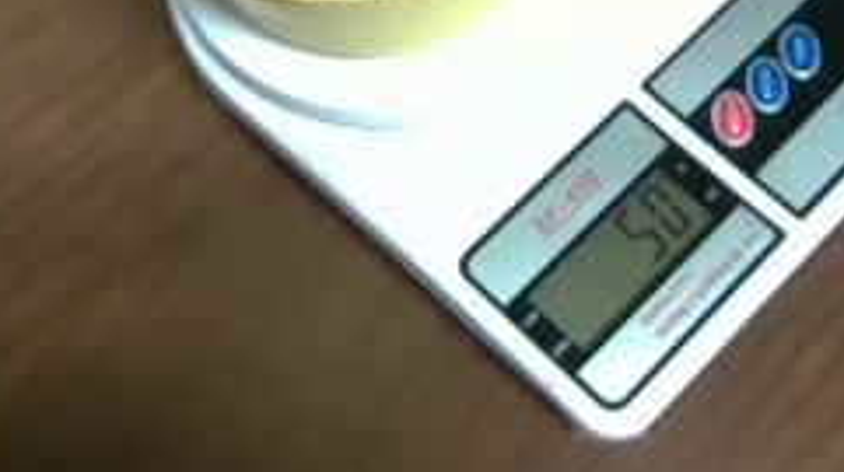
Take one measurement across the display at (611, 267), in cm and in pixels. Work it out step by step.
Real span ≈ 5.0 cm
Opposite edges: (556, 323), (687, 192)
Span in pixels = √((687 - 556)² + (323 - 192)²) = 185 px
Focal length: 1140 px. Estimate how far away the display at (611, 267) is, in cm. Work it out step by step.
Depth = focal length · real span / span in pixels = 1140 · 5.0 / 185 = 30.8 cm
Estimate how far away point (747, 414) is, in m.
0.289
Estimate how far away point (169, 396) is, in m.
0.309
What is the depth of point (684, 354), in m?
0.284
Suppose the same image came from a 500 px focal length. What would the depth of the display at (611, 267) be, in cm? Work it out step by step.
Depth = focal length · real span / span in pixels = 500 · 5.0 / 185 = 13.5 cm
